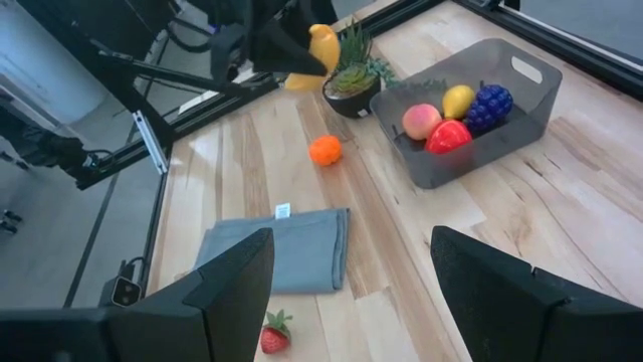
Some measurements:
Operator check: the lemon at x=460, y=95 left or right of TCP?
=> Right.
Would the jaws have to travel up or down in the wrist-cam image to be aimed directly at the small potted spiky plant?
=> Up.
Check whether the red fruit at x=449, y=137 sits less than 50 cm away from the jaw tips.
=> Yes.
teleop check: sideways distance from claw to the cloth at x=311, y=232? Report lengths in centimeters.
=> 2.7 cm to the left.
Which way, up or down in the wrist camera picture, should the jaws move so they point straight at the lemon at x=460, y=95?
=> Up.
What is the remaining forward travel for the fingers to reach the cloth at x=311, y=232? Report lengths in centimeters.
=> Approx. 29.3 cm.
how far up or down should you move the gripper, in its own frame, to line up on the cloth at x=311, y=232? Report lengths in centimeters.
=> 16.2 cm down.
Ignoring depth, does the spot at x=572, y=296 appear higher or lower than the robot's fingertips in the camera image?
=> Lower.
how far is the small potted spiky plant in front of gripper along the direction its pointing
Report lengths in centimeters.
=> Approx. 44.3 cm.
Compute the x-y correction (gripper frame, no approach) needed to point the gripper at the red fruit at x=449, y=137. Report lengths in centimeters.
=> 14.4 cm to the right; 3.2 cm down.
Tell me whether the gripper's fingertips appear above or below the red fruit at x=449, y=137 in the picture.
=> Below.
